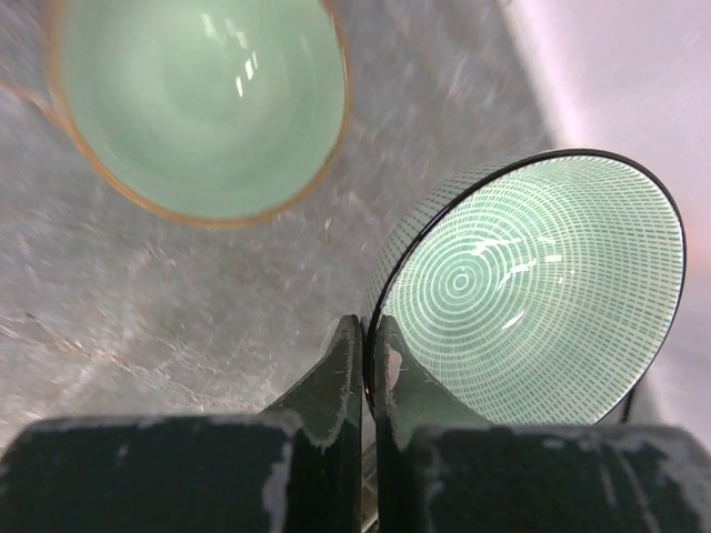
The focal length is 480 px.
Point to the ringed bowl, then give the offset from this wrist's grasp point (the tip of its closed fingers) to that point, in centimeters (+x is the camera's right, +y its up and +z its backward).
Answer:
(532, 289), offset (6.2, 1.0, -2.9)

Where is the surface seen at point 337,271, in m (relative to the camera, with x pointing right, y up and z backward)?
(-0.012, -0.003, -0.320)

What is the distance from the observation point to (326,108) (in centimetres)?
23.9

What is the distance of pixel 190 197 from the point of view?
0.220m

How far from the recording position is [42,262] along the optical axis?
0.235 m

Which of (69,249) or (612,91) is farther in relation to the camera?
(612,91)

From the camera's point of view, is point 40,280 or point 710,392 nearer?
point 40,280

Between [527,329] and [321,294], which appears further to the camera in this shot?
[321,294]

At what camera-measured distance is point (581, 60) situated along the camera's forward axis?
36.5 centimetres

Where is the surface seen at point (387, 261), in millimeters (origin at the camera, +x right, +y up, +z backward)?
(9, 1, -130)

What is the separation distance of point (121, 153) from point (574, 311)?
201 millimetres

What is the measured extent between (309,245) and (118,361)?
12.5cm

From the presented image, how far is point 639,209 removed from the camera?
0.490ft

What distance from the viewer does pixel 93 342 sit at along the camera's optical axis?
0.835 ft

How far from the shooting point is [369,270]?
1.091 feet

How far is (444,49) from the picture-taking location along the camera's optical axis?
1.055 ft

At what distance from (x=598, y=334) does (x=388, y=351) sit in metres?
0.102

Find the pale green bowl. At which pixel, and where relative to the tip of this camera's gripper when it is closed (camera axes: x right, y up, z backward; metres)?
[198,106], offset (-0.086, 0.103, -0.104)

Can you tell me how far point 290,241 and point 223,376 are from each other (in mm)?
92
